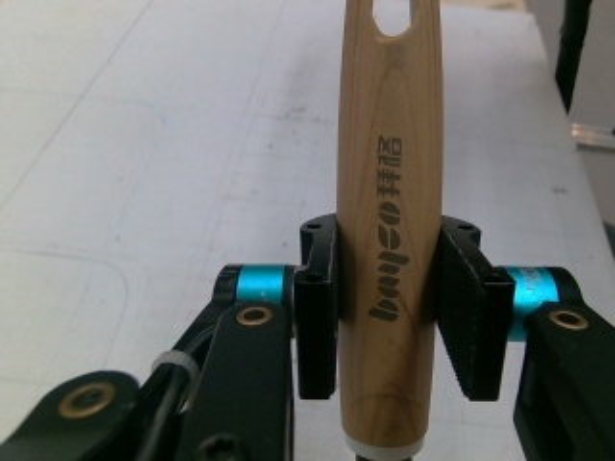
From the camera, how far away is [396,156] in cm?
8.2

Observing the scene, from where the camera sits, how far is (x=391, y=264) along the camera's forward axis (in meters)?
0.084

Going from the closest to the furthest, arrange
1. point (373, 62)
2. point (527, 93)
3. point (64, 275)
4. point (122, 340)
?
point (373, 62) → point (122, 340) → point (64, 275) → point (527, 93)

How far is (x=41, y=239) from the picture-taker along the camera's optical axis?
0.256 metres

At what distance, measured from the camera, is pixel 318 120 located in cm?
31.1

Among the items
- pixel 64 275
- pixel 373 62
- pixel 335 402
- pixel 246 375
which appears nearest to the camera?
pixel 246 375

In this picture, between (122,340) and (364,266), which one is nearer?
(364,266)

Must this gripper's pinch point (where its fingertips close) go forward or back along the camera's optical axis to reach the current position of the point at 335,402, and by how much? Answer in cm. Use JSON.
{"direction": "forward", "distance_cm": 8.7}

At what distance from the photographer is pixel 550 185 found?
272 millimetres

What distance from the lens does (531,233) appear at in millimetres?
250

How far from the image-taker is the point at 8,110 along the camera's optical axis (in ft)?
1.054

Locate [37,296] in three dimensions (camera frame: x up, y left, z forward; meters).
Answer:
(-0.035, 0.143, 0.235)

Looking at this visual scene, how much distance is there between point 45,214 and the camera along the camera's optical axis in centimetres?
26.6

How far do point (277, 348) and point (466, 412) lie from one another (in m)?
0.169

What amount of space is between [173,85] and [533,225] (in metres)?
0.283

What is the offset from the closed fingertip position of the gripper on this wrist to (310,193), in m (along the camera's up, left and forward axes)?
(0.032, 0.018, 0.159)

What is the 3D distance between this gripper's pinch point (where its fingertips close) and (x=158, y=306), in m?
0.157

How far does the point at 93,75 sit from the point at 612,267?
15.56 inches

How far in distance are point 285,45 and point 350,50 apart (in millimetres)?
314

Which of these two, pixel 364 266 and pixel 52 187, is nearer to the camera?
pixel 364 266

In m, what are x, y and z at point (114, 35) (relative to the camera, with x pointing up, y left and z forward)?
(0.169, 0.166, 0.377)

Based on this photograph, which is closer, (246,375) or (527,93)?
(246,375)

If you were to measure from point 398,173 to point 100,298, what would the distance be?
204 millimetres

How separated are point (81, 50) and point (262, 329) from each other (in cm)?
38.6

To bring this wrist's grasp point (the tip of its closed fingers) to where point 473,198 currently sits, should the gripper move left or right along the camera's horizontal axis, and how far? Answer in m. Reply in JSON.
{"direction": "right", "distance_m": 0.090}

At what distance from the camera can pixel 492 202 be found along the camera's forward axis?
0.867 ft

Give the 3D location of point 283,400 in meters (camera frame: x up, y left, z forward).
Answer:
(-0.021, 0.003, 0.052)
